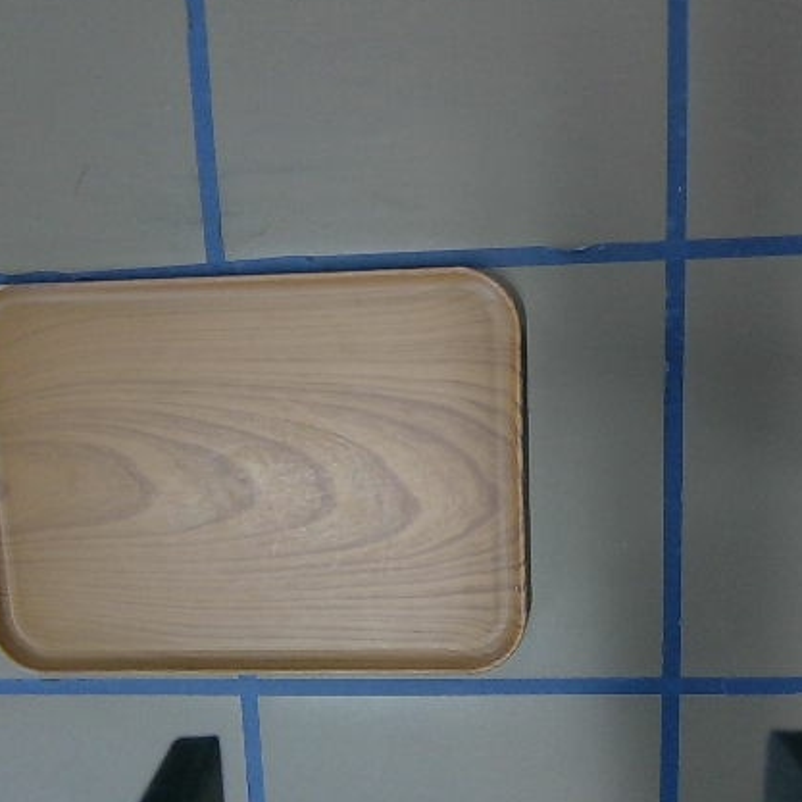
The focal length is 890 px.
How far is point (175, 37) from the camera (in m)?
0.46
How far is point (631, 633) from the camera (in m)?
0.49
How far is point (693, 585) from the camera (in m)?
0.49
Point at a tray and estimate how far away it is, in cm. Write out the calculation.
Pixel: (262, 472)
Endpoints: (238, 279), (245, 670)
Span in pixels = √((245 − 238)² + (670 − 279)²) = 391 px
Physical span ≈ 22.3 cm
Depth = focal length × physical span / span in pixels = 890 × 22.3 / 391 = 50.8 cm
